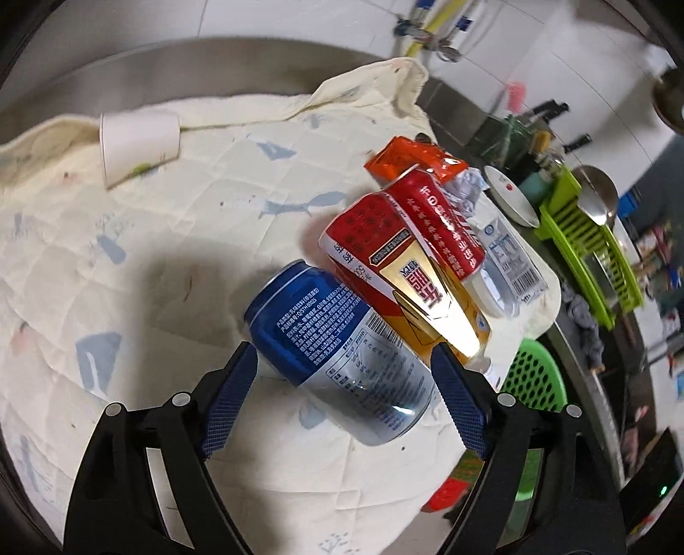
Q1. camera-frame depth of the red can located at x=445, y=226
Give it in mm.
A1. 205 mm.

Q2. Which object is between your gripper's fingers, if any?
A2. A blue and silver can

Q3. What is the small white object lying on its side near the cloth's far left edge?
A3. It looks like a white paper cup tipped on its side.

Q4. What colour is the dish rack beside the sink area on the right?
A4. Lime green

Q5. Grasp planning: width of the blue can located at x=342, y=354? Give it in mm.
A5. 57 mm.

